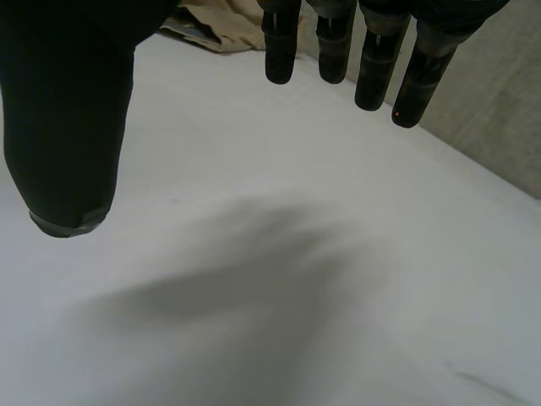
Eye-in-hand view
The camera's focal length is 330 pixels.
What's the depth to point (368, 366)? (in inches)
~6.8 in
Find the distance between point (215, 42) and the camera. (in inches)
~20.7 in
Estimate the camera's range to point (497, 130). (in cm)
~58.9 cm
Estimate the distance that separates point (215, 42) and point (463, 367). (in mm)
~520 mm
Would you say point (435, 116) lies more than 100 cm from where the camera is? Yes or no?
no
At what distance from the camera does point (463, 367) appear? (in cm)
~19.0 cm
